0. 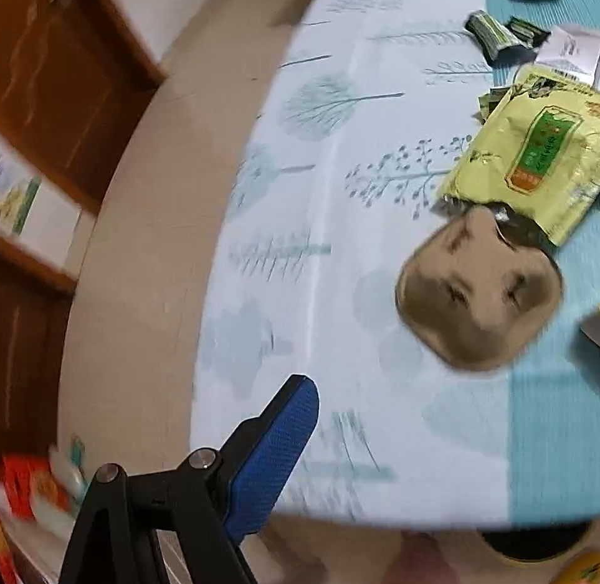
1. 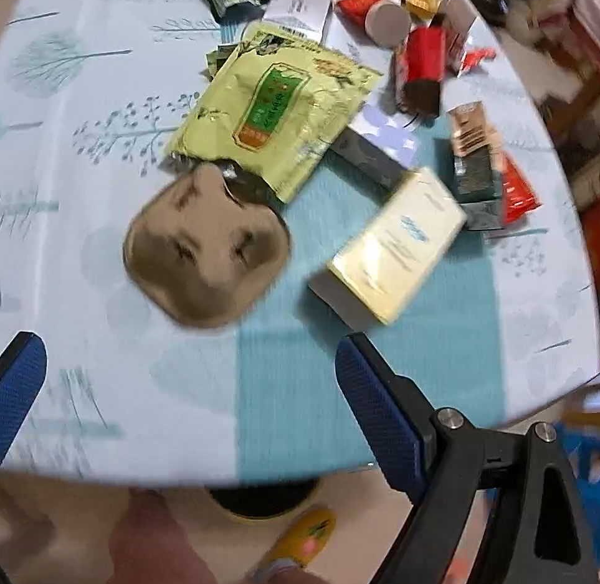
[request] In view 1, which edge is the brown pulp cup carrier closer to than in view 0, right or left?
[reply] left
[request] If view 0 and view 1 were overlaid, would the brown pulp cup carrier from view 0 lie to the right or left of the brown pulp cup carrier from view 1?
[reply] right
